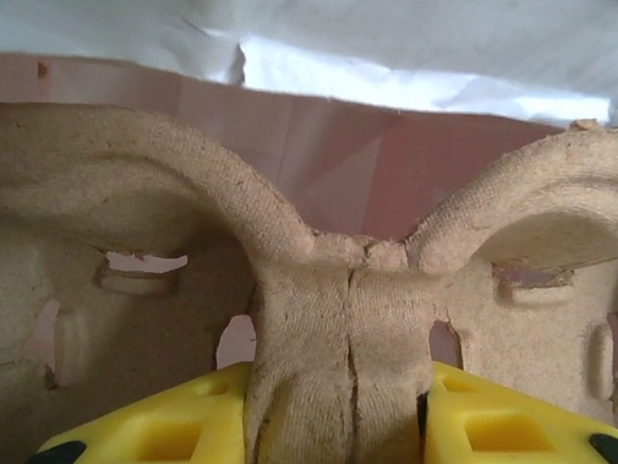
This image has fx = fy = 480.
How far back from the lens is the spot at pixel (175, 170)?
7.3 cm
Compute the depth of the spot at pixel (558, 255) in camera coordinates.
9.7 cm
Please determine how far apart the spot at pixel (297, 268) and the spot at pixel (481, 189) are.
3.0 cm
